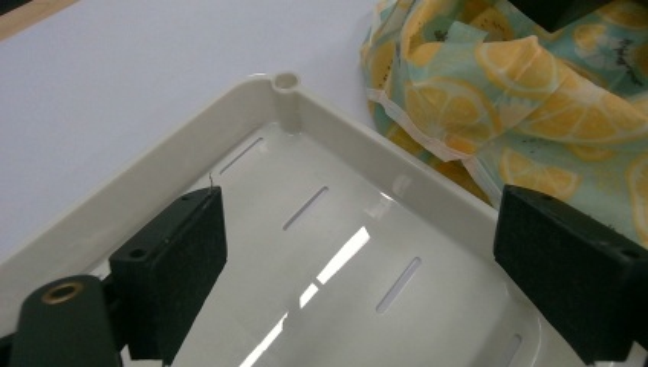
The spot at (255, 43) lies at roughly 26.2 cm from the camera.
The spot at (74, 231) lies at roughly 16.3 cm from the camera.
The spot at (288, 240) lies at roughly 18.1 cm from the camera.
The spot at (77, 127) lies at roughly 22.9 cm from the camera.
The spot at (396, 184) lies at roughly 17.9 cm from the camera.
The spot at (602, 42) lies at roughly 23.4 cm from the camera.
The picture puts the spot at (335, 334) at a depth of 15.6 cm.
